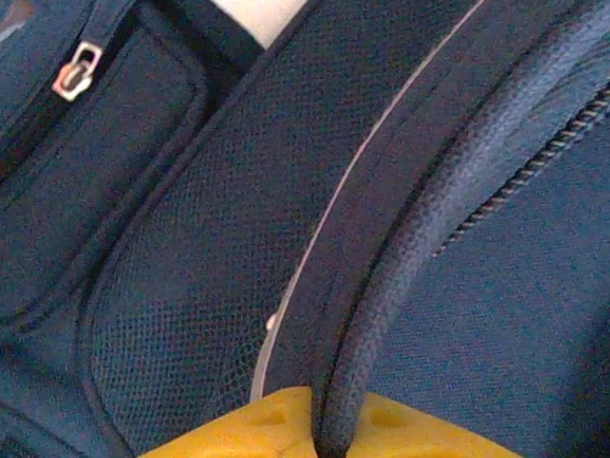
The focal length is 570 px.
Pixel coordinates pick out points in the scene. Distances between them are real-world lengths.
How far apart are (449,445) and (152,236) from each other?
4.93 inches

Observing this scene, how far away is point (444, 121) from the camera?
8.0 centimetres

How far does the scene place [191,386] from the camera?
16.8 cm

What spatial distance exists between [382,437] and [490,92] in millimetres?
47

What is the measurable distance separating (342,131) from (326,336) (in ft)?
0.346

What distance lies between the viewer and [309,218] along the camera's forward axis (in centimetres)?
17.5

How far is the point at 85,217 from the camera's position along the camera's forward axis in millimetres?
180

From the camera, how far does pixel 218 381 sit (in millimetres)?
168

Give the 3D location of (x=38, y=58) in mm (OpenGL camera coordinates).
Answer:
(-87, 56, -184)

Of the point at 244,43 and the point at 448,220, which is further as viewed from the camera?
the point at 244,43

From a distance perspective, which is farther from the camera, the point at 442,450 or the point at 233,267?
the point at 233,267

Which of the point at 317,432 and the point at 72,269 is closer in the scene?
the point at 317,432

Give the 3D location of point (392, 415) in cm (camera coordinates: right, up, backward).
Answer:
(1.2, -2.6, -8.1)

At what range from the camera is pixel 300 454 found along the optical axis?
70 mm

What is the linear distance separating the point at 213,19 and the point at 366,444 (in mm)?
158

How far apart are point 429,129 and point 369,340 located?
32 mm

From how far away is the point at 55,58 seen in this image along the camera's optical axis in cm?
18.4

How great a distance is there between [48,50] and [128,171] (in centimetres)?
4.8

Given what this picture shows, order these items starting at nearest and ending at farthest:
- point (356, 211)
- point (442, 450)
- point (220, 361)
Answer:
point (442, 450) < point (356, 211) < point (220, 361)

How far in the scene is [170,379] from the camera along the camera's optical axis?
168 mm

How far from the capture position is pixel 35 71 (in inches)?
7.21

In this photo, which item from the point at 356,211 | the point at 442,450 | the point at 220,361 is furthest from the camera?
the point at 220,361

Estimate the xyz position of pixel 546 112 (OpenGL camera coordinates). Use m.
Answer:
(0.035, 0.017, -0.082)
